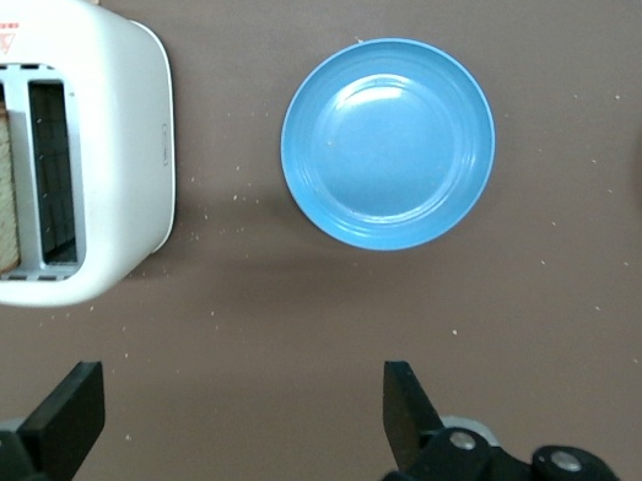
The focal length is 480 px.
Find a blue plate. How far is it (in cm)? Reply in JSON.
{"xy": [389, 130], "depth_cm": 45.7}
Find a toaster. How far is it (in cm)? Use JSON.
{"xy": [79, 73], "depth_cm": 31.0}
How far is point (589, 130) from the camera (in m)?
0.458
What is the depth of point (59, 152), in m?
0.352
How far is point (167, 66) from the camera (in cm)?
44.2
